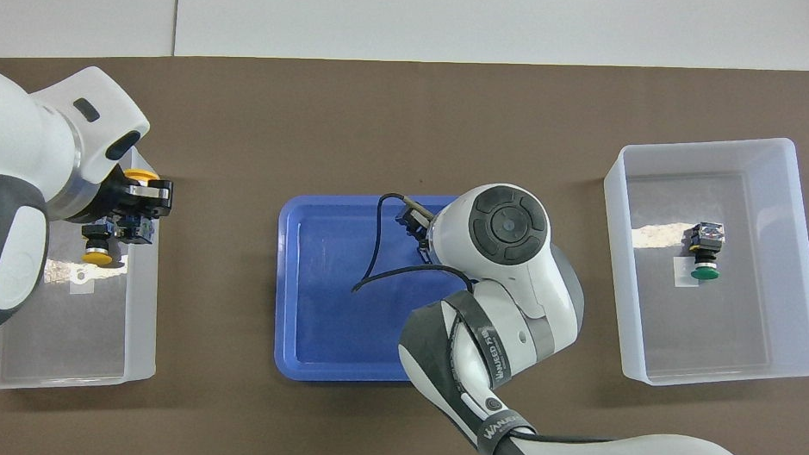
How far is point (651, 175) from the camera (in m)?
0.898
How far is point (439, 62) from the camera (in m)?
0.932
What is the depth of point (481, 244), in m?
0.508
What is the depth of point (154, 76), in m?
0.926
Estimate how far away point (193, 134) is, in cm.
90.5
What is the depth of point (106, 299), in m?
0.861
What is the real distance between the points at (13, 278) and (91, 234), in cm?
51.7
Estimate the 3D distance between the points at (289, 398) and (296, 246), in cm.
22.3
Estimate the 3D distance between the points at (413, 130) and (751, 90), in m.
0.536
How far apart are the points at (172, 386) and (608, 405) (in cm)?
63.3
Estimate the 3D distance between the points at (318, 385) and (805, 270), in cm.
69.1
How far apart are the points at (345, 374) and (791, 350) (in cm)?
64.2
